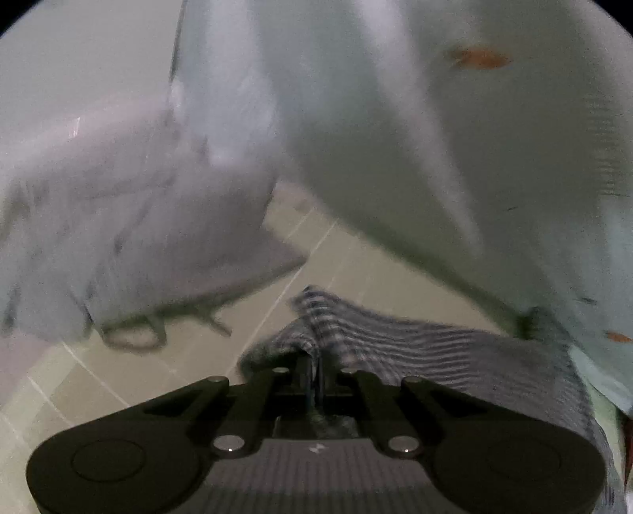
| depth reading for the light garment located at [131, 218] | 23.5 centimeters |
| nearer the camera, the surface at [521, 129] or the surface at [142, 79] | the surface at [521, 129] |
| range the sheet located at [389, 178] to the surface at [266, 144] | 18.3 centimeters |
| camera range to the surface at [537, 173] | 25.7 centimeters |
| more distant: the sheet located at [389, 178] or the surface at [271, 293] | the sheet located at [389, 178] |
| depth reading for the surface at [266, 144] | 39.4 centimeters |
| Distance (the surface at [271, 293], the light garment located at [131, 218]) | 16.1 centimeters |
